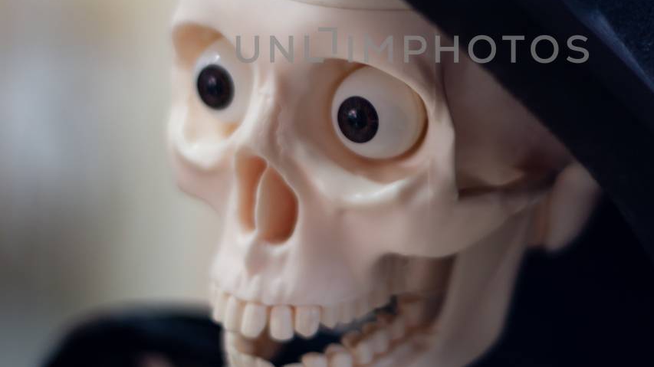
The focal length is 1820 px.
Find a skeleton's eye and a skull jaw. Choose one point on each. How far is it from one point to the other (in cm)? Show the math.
Skeleton's eye: pixel (376, 114), depth ≈ 53.6 cm
Skull jaw: pixel (409, 364), depth ≈ 57.2 cm
Difference across the image ≈ 8.1 cm
Depth difference = 57.2 − 53.6 = 3.6 cm
Distance = √(difference across the image² + depth difference²) = √(8.1² + 3.6²) = 8.9 cm
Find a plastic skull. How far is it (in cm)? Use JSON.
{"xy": [346, 175], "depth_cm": 54.5}
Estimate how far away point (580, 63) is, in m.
0.490
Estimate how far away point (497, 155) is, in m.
0.549
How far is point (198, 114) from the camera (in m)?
0.580
